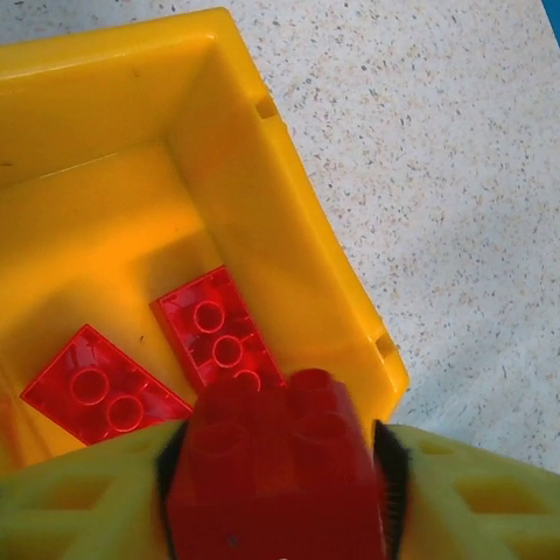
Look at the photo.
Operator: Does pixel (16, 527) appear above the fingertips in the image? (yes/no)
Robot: No
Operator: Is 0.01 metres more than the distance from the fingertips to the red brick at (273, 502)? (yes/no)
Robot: No
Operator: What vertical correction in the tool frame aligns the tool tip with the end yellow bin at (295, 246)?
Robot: Up 0.010 metres
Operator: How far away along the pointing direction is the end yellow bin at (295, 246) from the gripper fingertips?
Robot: Approximately 0.082 metres
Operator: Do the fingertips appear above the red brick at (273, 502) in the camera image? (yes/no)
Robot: Yes
